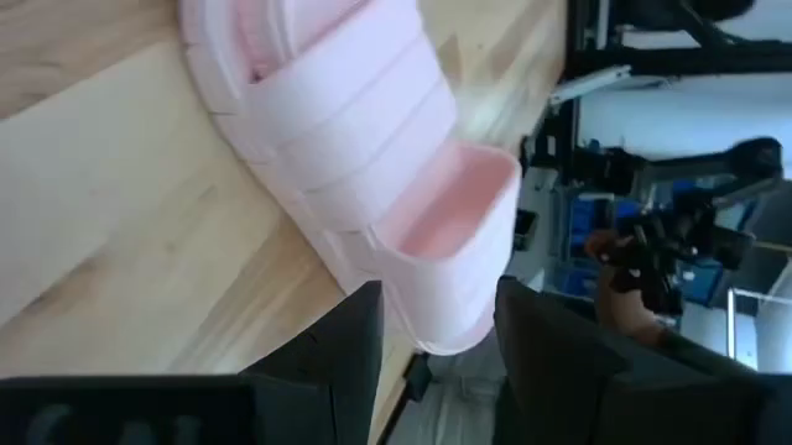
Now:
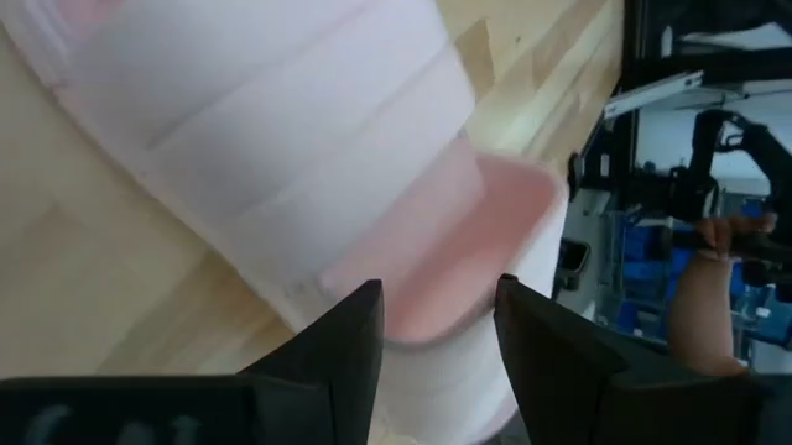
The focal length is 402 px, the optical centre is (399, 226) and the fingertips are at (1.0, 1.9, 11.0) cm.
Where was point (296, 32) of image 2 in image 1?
[363, 79]
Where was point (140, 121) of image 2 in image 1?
[274, 133]
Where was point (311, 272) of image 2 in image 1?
[365, 224]
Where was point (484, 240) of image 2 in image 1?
[464, 203]
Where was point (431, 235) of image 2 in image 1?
[429, 201]
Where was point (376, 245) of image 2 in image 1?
[400, 206]
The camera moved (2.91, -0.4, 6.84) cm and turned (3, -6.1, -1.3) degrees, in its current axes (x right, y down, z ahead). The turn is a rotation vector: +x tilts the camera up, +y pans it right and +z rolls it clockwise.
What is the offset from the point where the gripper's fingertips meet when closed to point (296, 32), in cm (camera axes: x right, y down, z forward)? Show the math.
Match in image 1: (363, 79)
Lens distortion: small
With the camera's turn undone = (363, 79) rotated by (-3, 6.1, 1.3) degrees = (409, 103)
Shift in x = 409 - 296 = 113 px
Pixels from centre = 409 - 399 = 10 px
Depth = (focal length · move right - pixels from centre · move ahead) / shift = (402 · 2.91 - 10 · 6.84) / 113 = (1169.82 - 68.4) / 113 = 1101.42 / 113 = 9.7 cm
Right of the camera = (x - centre x) · depth / focal length = (296 - 399) · 9.7 / 402 = -2.5 cm
Down from the camera = (y - centre y) · depth / focal length = (32 - 226) · 9.7 / 402 = -4.7 cm
From the fingertips = (right, down, depth) - fingertips = (-2.5, -4.7, 9.7) - (1.0, 1.9, 11.0) = (-3.5, -6.6, -1.3) cm
Is that point where the fingertips would close? no
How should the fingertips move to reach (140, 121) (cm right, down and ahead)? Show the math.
Match in image 1: (274, 133)
Lens distortion: small
With the camera's turn undone = (274, 133) rotated by (-3, 6.1, 1.3) degrees = (322, 155)
Shift in x = 322 - 140 = 182 px
Pixels from centre = 322 - 399 = -77 px
Depth = (focal length · move right - pixels from centre · move ahead) / shift = (402 · 2.91 - (-77) · 6.84) / 182 = (1169.82 - (-526.68)) / 182 = 1696.5 / 182 = 9.3 cm
Right of the camera = (x - centre x) · depth / focal length = (140 - 399) · 9.3 / 402 = -6.0 cm
Down from the camera = (y - centre y) · depth / focal length = (121 - 226) · 9.3 / 402 = -2.4 cm
From the fingertips = (right, down, depth) - fingertips = (-6.0, -2.4, 9.3) - (1.0, 1.9, 11.0) = (-7.0, -4.3, -1.7) cm
Is that point where the fingertips would close? no
